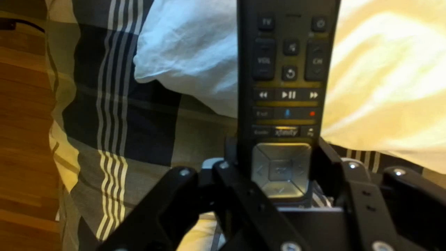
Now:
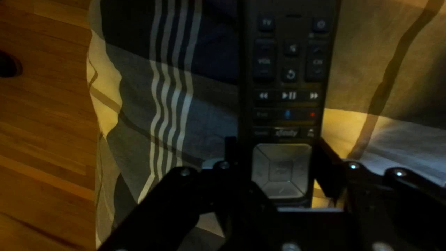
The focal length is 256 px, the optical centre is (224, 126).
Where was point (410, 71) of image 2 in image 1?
hidden
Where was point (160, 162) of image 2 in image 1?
[110, 208]
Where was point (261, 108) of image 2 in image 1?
moved
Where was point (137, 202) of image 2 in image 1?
[96, 236]
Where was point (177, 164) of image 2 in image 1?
[121, 208]
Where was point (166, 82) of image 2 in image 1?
[109, 161]
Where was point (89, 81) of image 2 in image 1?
[52, 148]
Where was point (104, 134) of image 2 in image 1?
[68, 189]
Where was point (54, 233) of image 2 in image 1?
out of view
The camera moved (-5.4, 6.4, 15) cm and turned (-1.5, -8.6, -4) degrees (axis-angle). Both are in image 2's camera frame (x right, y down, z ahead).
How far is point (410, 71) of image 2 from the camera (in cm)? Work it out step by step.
Same point in image 1: hidden, so can't triangulate
Depth ≈ 16.5 cm
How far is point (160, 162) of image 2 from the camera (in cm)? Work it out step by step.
Same point in image 1: (110, 208)
Lens distortion: small
Corrected for the turn = (110, 208) rotated by (1.5, 8.6, 4) degrees = (149, 190)
Disparity in y = 190 - 162 = 28 px
Pixels from centre = 190 - 126 = 64 px
Depth = (focal length * move down - pixels from centre * move ahead) / disparity = (256 * 6.4 - 64 * 15) / 28 = (1638.4 - 960) / 28 = 678.4 / 28 = 24.2 cm
